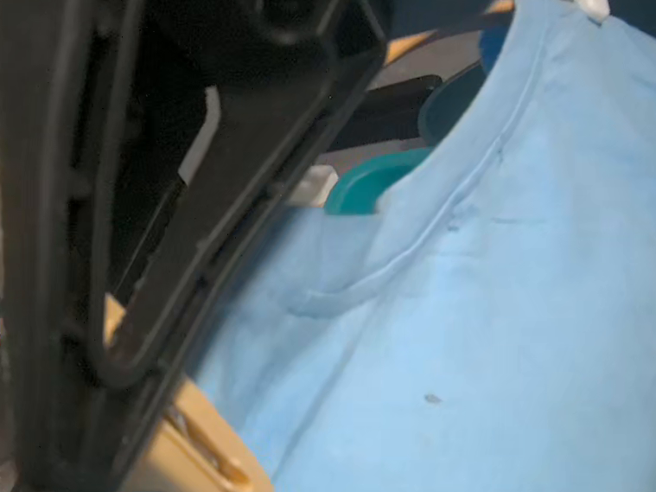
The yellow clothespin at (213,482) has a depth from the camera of 8.7 centimeters.
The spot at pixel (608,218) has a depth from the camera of 18.0 centimeters.
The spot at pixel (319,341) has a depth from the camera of 12.2 centimeters.
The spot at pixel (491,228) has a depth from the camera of 15.4 centimeters.
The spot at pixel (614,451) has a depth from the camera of 15.0 centimeters.
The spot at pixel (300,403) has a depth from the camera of 11.5 centimeters.
